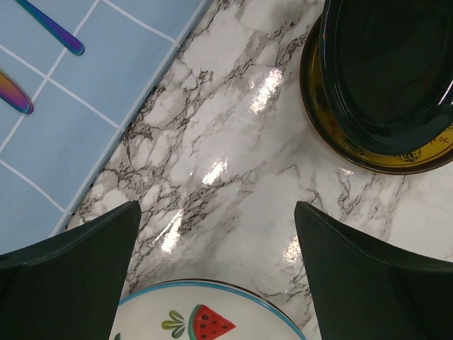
Q: Can you tell how far the plate at 185,309 is from the camera? (in centimetres) A rough figure will do.
A: Around 21 cm.
Q: Operator question: is the plate at 185,309 to the gripper's left in this view? (Y/N)
A: Y
